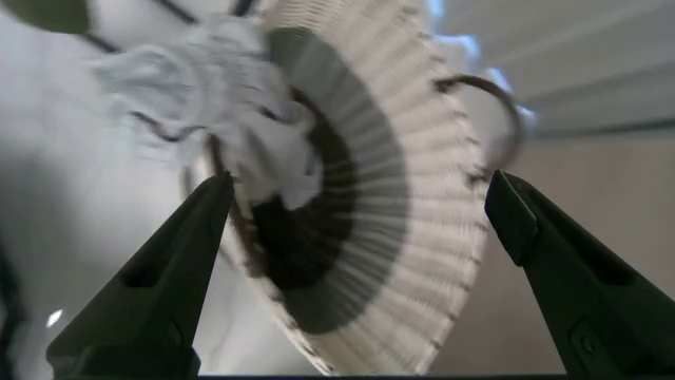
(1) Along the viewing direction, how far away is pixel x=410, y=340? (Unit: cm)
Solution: 44.7 cm, roughly.
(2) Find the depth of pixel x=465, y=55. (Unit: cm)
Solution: Looks like 113.8 cm.
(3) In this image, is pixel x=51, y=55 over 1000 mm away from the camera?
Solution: no
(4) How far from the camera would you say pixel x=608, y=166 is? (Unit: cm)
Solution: About 89.5 cm.
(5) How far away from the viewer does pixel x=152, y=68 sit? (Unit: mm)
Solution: Looks like 246 mm.
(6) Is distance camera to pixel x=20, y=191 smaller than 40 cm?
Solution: no
